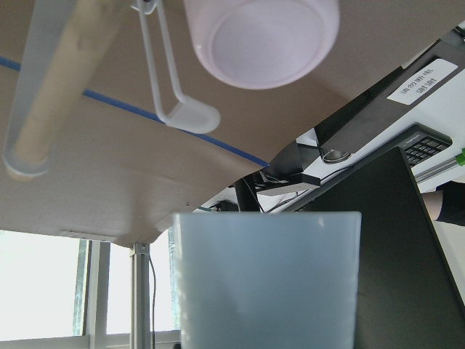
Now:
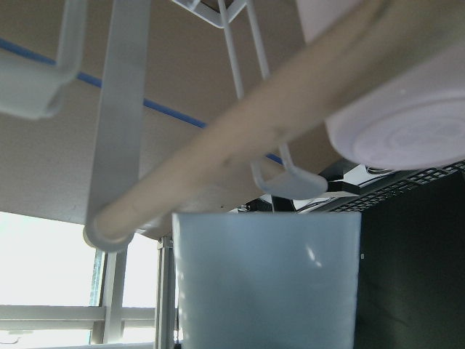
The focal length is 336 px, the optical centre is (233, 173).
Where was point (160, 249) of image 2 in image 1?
[132, 256]
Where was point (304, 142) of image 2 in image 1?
[250, 128]
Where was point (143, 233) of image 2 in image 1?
[115, 241]
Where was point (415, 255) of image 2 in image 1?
[367, 229]
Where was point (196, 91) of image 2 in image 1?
[139, 81]
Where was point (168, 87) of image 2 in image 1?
[112, 78]
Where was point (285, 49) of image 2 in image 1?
hidden
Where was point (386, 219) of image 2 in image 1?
[340, 200]
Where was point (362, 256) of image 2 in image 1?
hidden
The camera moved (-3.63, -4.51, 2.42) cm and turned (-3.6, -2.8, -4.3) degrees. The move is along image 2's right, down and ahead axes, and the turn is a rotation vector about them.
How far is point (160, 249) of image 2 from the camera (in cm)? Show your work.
Match in image 1: (132, 256)
Lens distortion: small
Corrected for the turn = (132, 256) rotated by (3.6, 2.8, 4.3) degrees = (146, 226)
Shift in y = 226 - 249 = -23 px
Pixels from centre = 226 - 173 = 53 px
Depth = (focal length * move down - pixels from centre * move ahead) / shift = (336 * (-4.51) - 53 * 2.42) / (-23) = (-1515.36 - 128.26) / (-23) = -1643.62 / (-23) = 71.5 cm
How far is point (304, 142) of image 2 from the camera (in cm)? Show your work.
Match in image 1: (250, 128)
Lens distortion: small
Corrected for the turn = (250, 128) rotated by (3.6, 2.8, 4.3) degrees = (271, 108)
Shift in y = 108 - 142 = -34 px
Pixels from centre = 108 - 173 = -65 px
Depth = (focal length * move down - pixels from centre * move ahead) / shift = (336 * (-4.51) - (-65) * 2.42) / (-34) = (-1515.36 - (-157.3)) / (-34) = -1358.06 / (-34) = 39.9 cm
